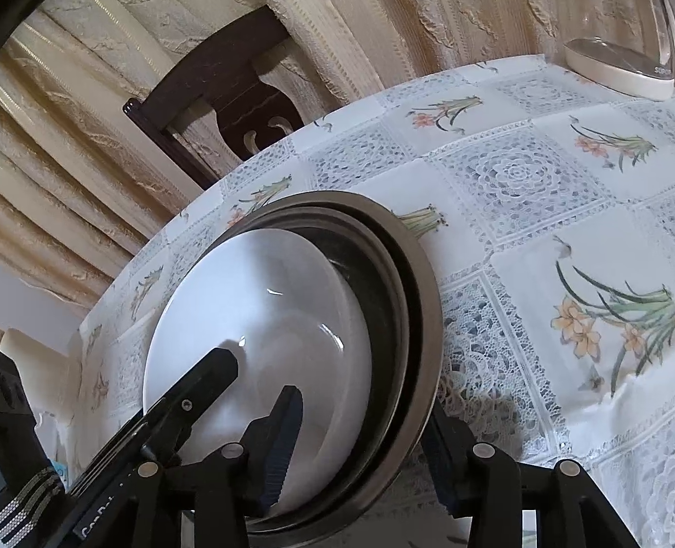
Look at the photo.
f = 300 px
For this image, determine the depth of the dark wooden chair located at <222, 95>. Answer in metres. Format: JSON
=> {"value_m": 0.474}
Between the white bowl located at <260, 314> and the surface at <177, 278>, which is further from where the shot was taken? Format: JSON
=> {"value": "surface at <177, 278>"}
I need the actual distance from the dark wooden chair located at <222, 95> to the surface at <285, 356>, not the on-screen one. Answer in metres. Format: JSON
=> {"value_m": 0.552}
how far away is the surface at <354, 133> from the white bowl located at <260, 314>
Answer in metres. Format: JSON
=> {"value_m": 0.212}
